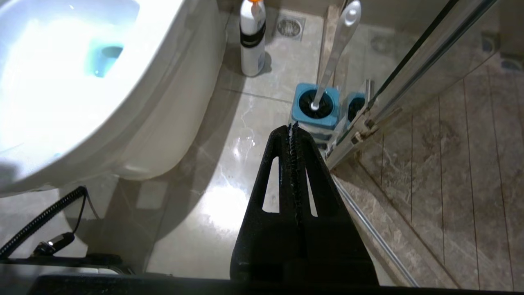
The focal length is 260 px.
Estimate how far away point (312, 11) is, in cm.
91.2
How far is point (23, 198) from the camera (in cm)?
67.8
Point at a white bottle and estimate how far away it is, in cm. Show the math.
Pixel: (252, 39)
Edges: (239, 38), (265, 38)
Size in pixels = 265 − 239 = 26 px
True size ≈ 6.8 cm
Depth = focal length × true size ÷ size in pixels = 260 × 6.8 ÷ 26 = 68.0 cm
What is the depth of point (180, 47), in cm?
43.0
